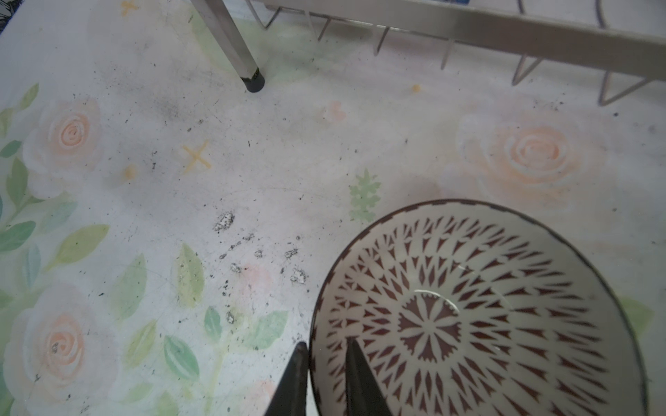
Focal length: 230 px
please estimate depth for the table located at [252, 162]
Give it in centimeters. 18.2 centimeters
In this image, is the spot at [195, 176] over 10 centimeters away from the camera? Yes
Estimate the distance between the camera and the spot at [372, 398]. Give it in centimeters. 6.3 centimeters
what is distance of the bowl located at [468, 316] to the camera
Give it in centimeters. 12.5 centimeters
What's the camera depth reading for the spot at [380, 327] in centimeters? 12.8 centimeters
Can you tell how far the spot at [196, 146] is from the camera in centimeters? 19.3 centimeters
